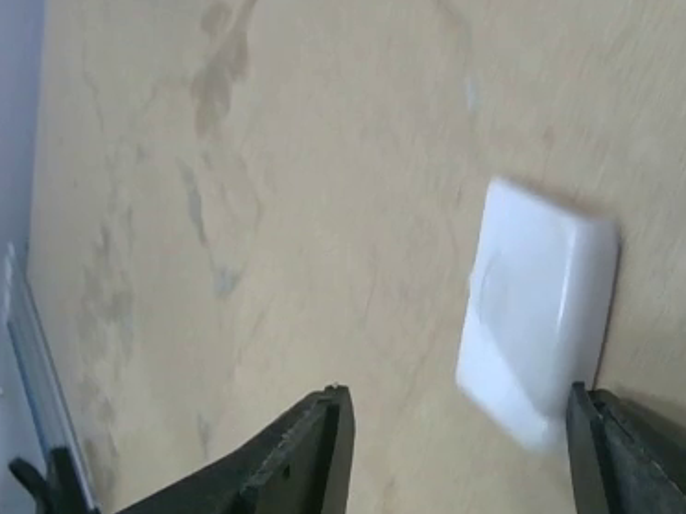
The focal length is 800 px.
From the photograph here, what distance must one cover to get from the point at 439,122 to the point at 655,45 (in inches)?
2.52

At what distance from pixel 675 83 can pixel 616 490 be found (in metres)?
0.07

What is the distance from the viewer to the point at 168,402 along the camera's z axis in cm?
37.9

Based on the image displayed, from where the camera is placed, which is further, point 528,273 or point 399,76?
point 399,76

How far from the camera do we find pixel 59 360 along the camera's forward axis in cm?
58.2

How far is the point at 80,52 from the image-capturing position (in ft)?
1.55

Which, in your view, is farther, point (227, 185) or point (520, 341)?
point (227, 185)

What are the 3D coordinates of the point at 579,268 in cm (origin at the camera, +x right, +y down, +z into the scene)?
(4.4, 0.2, 14.5)

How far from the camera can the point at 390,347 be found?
214 millimetres

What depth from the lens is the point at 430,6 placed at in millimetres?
187

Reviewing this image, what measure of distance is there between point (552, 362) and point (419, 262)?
0.176ft

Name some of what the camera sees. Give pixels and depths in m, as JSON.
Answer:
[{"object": "small white flat cover", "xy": [541, 308], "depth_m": 0.156}]

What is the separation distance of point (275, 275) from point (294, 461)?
0.570 ft

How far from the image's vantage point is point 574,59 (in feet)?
0.49

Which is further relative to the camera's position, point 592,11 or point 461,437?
point 461,437

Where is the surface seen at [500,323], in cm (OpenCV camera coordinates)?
(3.4, 1.4, 16.9)

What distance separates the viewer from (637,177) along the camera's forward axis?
0.14 metres

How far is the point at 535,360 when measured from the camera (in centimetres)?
15.8
